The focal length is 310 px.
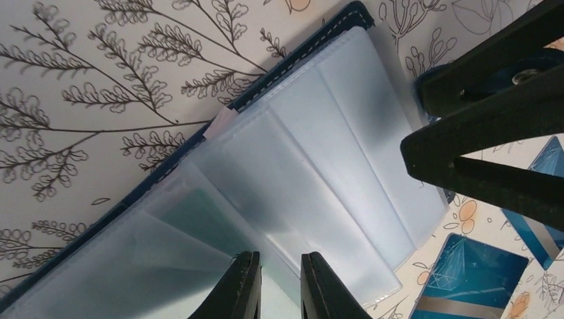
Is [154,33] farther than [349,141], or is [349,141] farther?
[349,141]

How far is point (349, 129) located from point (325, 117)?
12 mm

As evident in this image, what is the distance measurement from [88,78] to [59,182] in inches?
1.21

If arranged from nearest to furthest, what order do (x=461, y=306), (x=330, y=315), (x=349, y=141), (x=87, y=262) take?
(x=330, y=315), (x=87, y=262), (x=349, y=141), (x=461, y=306)

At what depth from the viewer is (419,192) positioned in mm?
137

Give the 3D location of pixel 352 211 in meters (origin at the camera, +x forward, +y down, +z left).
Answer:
(0.119, 0.020, -0.027)

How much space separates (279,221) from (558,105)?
0.259 feet

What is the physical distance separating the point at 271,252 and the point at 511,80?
0.105m

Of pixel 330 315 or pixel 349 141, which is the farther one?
pixel 349 141

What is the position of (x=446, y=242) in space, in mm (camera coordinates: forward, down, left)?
(160, 43, -86)

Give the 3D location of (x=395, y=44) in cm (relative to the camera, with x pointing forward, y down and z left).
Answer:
(11.9, -4.4, -4.4)

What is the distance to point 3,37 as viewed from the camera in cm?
7.3

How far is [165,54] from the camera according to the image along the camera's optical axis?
88 millimetres

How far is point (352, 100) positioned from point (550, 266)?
0.702ft

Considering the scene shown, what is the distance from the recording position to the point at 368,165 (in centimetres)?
11.7

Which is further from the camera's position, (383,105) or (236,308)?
(383,105)

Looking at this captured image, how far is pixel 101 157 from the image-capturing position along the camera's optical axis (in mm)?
88

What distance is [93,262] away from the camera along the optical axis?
0.083 m

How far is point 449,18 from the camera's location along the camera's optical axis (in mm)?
126

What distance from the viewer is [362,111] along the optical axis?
0.370ft

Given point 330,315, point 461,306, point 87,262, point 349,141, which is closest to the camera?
point 330,315

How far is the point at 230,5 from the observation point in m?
0.092

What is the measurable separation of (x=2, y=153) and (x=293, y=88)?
83 mm
